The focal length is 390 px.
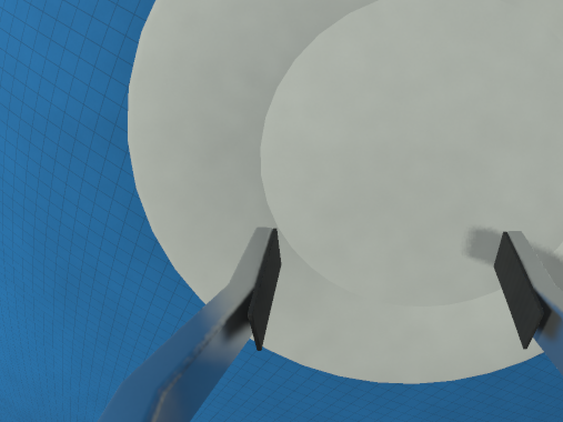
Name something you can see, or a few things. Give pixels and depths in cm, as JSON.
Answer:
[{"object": "plate", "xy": [415, 129], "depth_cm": 12.9}]

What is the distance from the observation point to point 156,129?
0.454 ft

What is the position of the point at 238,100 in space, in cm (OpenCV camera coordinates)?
(-1.6, -3.8, 13.3)

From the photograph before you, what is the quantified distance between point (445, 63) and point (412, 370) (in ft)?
0.493

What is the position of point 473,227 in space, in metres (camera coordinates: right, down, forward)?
(0.077, 0.007, 0.144)

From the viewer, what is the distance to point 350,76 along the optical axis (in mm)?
124

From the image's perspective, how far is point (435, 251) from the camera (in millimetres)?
154

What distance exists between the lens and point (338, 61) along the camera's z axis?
12.2 cm

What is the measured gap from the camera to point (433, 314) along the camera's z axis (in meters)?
0.171

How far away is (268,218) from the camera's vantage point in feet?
0.524

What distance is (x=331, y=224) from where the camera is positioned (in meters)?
0.156

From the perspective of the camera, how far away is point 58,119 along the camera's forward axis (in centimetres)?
16.1
